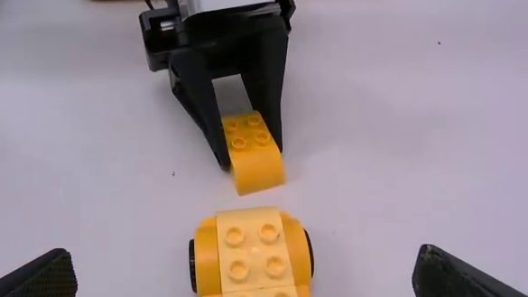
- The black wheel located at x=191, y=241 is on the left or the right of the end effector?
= left
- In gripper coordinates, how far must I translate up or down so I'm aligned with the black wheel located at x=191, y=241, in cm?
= down by 5.4
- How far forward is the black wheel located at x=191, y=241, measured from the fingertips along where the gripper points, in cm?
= 6.9
